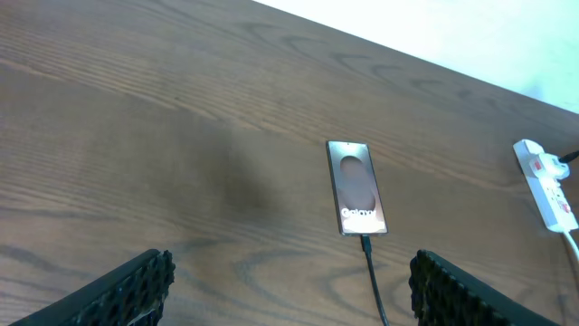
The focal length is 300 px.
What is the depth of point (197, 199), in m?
0.389
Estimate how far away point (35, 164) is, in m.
0.351
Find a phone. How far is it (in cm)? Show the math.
Location: (355, 186)
Opposite edges: (349, 142), (364, 234)
Apparent size = √((364 − 349)² + (234 − 142)²) = 93 px
Physical size ≈ 15.8 cm
Distance from the camera = focal length × physical size / apparent size = 300 × 15.8 / 93 = 51.0 cm
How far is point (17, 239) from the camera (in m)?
0.310
